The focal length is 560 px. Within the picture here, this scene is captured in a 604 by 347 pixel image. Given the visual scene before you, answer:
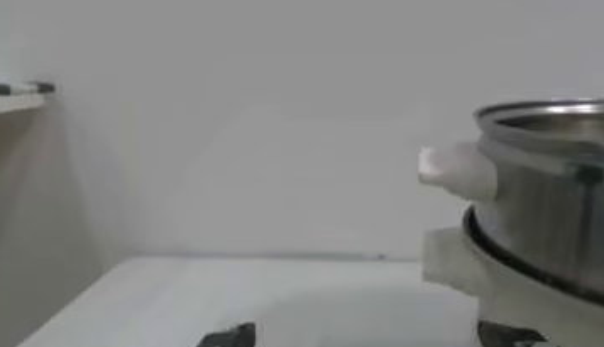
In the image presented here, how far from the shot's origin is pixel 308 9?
2.143 ft

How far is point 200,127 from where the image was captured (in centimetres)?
70.1

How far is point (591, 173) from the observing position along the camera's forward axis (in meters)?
0.24

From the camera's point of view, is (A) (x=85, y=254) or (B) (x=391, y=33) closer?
(B) (x=391, y=33)

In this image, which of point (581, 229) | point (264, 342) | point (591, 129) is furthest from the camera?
point (264, 342)

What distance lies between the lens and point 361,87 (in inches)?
26.05

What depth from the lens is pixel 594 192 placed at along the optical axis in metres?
0.24

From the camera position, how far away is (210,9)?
670 millimetres

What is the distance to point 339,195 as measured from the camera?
693 mm

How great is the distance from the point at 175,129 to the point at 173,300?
0.22 meters

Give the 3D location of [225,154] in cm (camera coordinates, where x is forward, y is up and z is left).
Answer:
(70.3, 2.2, 9.4)

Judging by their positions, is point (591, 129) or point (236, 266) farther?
point (236, 266)

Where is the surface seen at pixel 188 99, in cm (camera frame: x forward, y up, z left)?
(69.5, 9.0, 13.7)

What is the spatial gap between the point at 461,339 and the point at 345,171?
25.8 centimetres

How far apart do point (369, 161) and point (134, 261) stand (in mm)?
323

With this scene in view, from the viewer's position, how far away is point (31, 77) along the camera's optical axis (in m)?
0.72

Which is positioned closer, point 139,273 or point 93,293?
point 93,293

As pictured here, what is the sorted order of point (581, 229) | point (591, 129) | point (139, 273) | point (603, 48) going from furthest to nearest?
point (139, 273) > point (603, 48) > point (591, 129) > point (581, 229)

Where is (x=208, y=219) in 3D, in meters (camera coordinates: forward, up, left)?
(0.723, -0.059, 0.119)

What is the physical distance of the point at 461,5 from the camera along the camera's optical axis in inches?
24.63

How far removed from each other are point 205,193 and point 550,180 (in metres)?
0.52

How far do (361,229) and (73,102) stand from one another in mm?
393

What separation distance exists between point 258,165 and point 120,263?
0.21m
